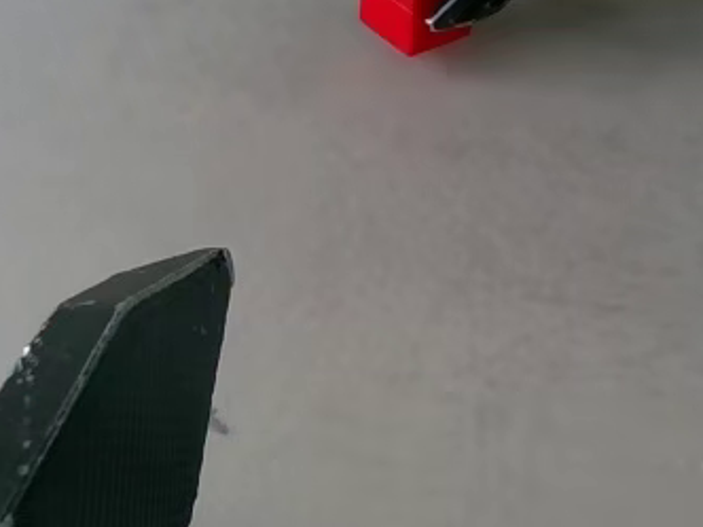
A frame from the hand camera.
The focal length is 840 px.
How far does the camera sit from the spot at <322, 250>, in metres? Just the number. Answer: 0.261
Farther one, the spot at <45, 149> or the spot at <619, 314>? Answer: spot at <45, 149>
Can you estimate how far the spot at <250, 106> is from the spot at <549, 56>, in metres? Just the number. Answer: 0.116
